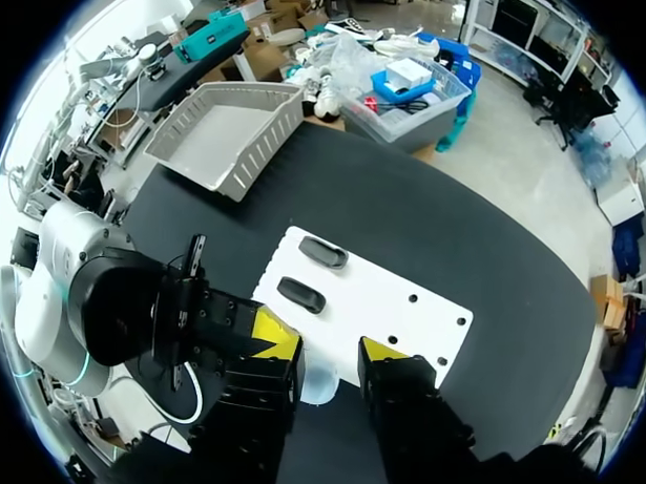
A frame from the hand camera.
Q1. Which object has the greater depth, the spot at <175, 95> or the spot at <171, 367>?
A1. The spot at <175, 95>

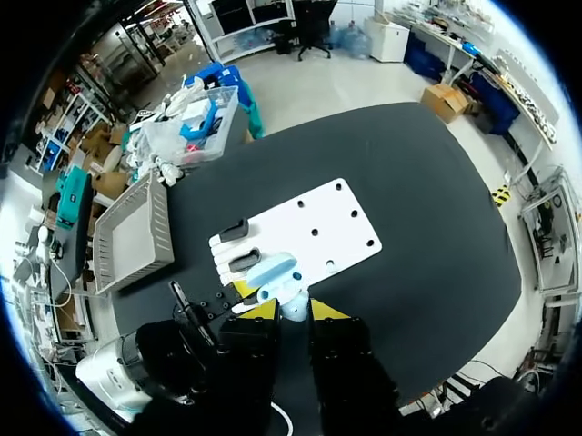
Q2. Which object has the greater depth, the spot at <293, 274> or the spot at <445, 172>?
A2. The spot at <445, 172>

